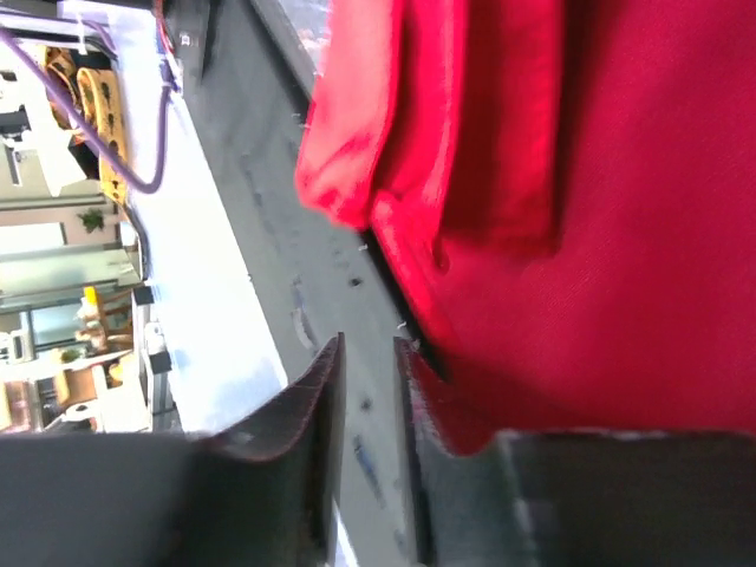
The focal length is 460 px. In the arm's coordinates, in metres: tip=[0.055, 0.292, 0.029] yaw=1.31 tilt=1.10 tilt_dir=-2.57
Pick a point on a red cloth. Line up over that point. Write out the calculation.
Red cloth: pixel (470, 121)
Spot straight below the gripper: (403, 340)
Offset right in the picture ≈ 0.039 m
Offset up in the picture ≈ 0.066 m
Picture right, in the arm's axes = (cos(yaw), sin(yaw)) = (cos(1.31), sin(1.31)) = (0.258, 0.966)
Picture up, in the arm's axes = (-sin(yaw), cos(yaw)) = (-0.966, 0.258)
Move = offset right × picture right + offset up × picture up = 0.039 × (0.258, 0.966) + 0.066 × (-0.966, 0.258) = (-0.054, 0.055) m
New position = tip + move = (0.055, 0.292) + (-0.054, 0.055) = (0.001, 0.347) m
Distance to move = √((-0.054)² + 0.055²) = 0.077 m
Lined up to begin with (within 0.02 m)? 0.077 ≥ 0.02, so no
